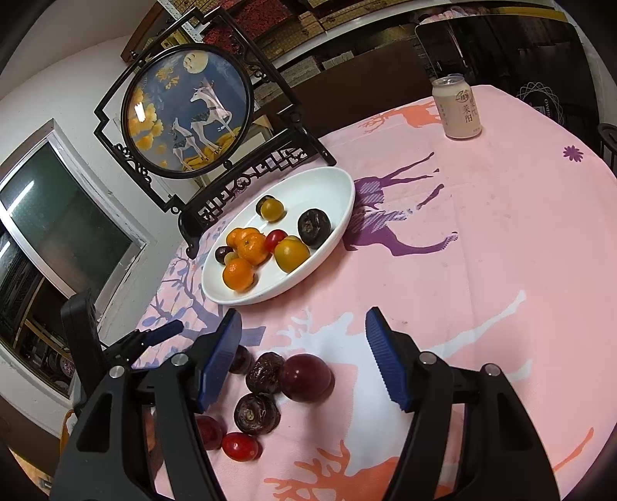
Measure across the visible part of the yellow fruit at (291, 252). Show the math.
Actual size ≈ 3.5 cm
Edges: (277, 265), (302, 242)
Apparent size = √((302 - 277)² + (265 - 242)²) = 34 px
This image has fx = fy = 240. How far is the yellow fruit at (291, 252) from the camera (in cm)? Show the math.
Distance = focal length · actual size / apparent size = 240 · 3.5 / 34 = 24.7 cm
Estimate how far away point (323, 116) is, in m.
1.026
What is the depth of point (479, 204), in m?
0.186
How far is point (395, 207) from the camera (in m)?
0.254
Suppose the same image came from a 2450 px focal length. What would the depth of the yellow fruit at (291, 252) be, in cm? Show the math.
Distance = focal length · actual size / apparent size = 2450 · 3.5 / 34 = 252.2 cm
